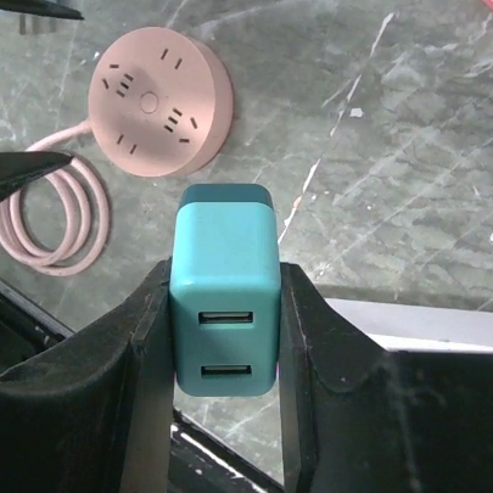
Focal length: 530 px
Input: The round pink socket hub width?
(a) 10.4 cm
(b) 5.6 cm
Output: a
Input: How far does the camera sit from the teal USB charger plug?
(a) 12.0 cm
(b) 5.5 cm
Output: a
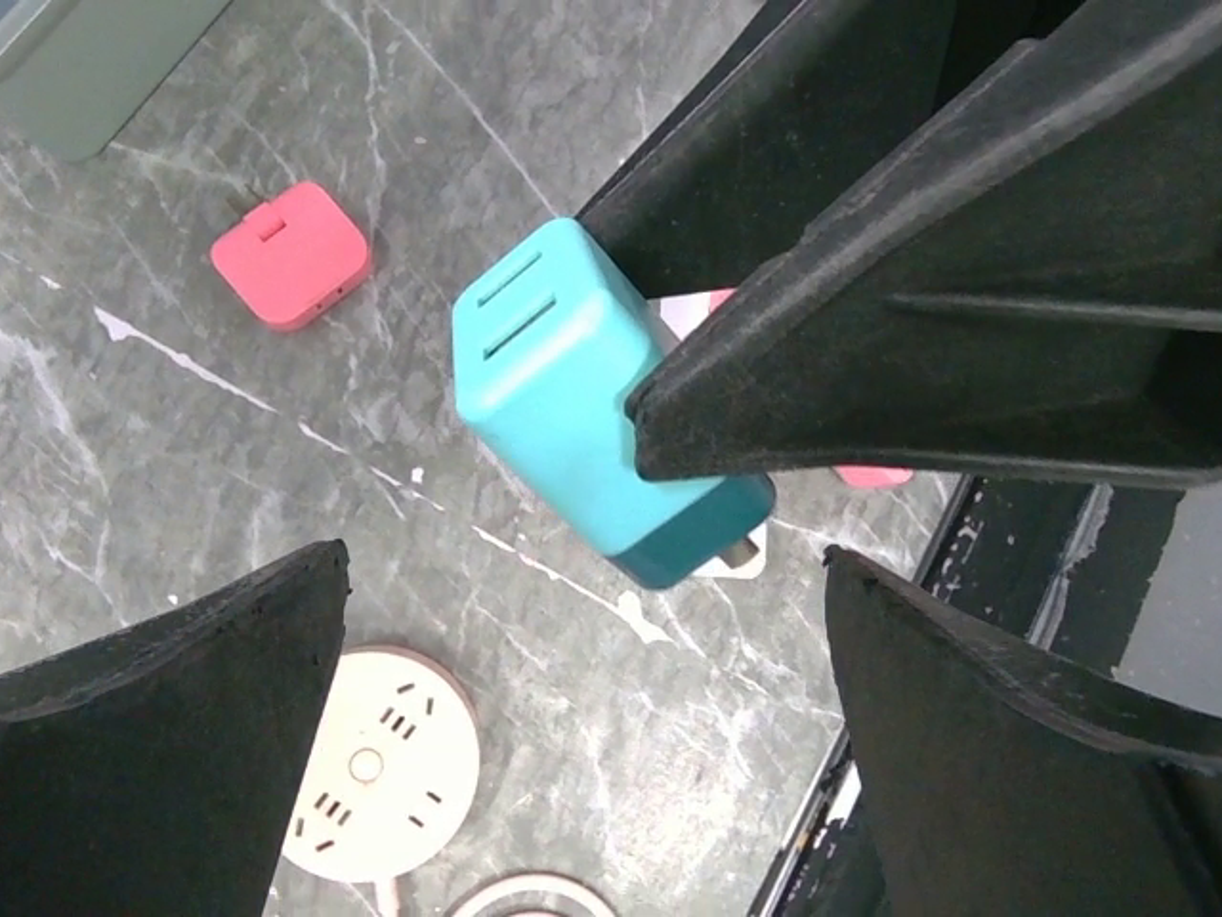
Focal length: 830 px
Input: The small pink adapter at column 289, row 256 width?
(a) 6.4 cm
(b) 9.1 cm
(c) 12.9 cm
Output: a
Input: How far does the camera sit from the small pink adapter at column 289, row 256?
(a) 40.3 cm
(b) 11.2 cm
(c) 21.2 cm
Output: a
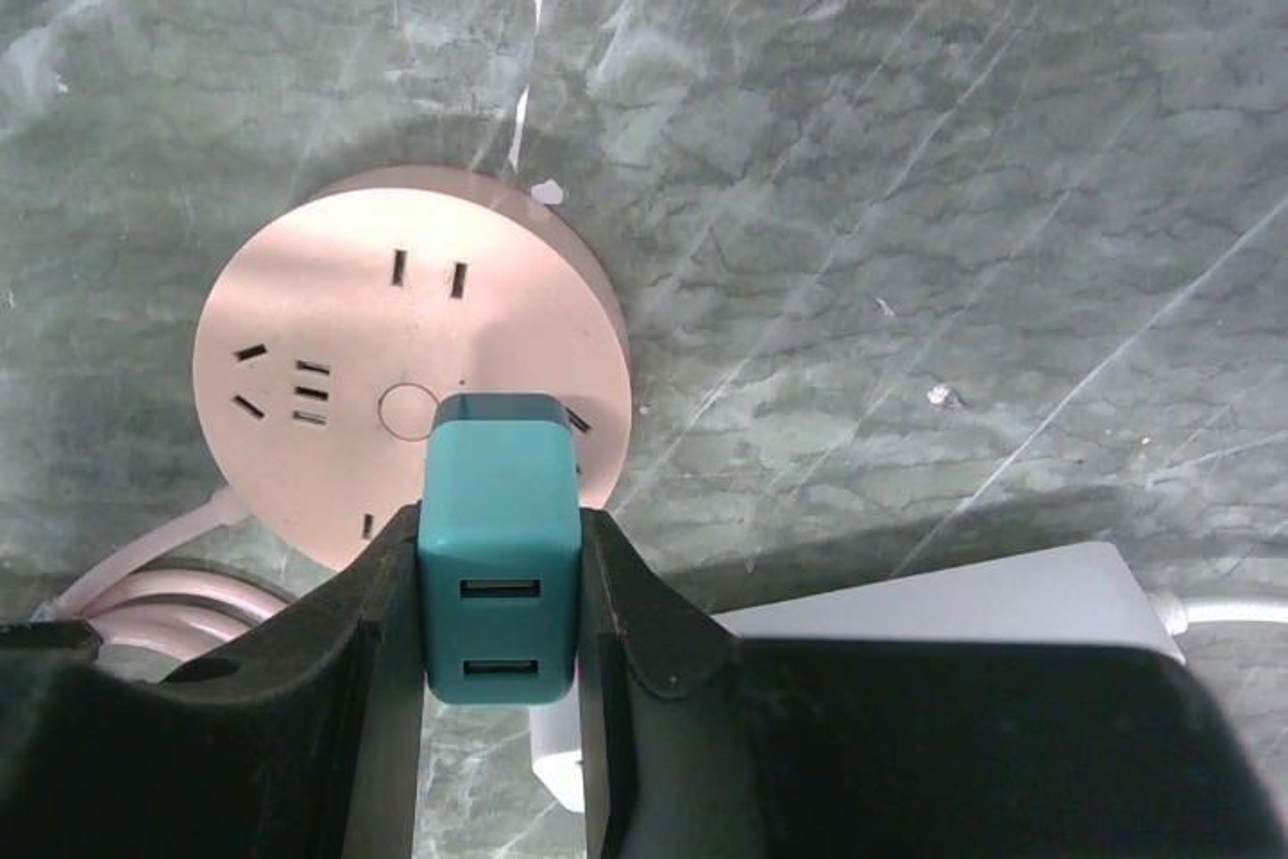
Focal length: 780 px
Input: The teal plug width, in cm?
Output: 2.5 cm
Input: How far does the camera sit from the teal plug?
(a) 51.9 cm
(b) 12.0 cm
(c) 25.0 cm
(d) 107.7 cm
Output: b
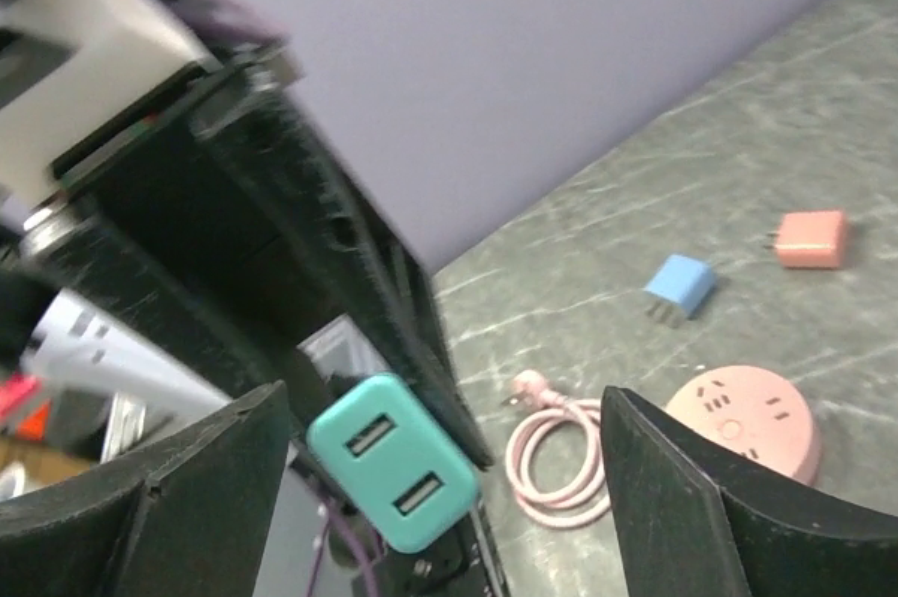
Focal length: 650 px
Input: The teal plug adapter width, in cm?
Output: 2.9 cm
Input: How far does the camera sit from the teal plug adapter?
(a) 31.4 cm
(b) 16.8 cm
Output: b
